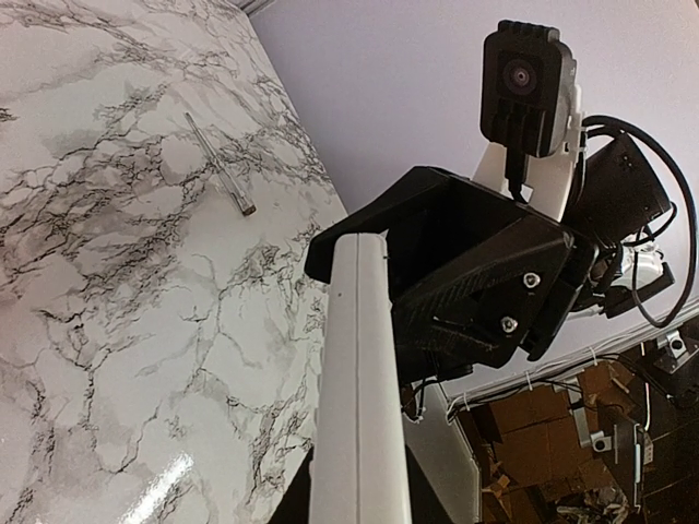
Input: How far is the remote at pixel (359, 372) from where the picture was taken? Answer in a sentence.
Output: From where the picture was taken, the remote at pixel (359, 372) is about 7.2 cm away.
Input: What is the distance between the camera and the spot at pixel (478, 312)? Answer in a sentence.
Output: The distance from the camera to the spot at pixel (478, 312) comes out to 14.9 cm.
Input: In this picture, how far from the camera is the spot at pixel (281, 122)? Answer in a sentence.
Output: From the lens, the spot at pixel (281, 122) is about 57.3 cm away.
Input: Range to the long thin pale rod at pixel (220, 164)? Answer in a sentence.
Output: Seen from the camera, the long thin pale rod at pixel (220, 164) lies at a depth of 36.8 cm.
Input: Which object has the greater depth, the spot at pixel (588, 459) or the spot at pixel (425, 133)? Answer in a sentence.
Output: From the camera's viewpoint, the farther of the spot at pixel (588, 459) and the spot at pixel (425, 133) is the spot at pixel (588, 459).
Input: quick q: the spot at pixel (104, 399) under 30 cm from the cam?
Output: yes
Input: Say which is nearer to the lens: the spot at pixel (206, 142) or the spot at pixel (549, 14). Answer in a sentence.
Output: Looking at the spot at pixel (206, 142) and the spot at pixel (549, 14), what sits nearer the lens is the spot at pixel (206, 142).
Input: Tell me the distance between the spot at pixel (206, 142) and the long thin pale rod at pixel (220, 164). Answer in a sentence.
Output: The distance from the spot at pixel (206, 142) to the long thin pale rod at pixel (220, 164) is 2.8 cm.
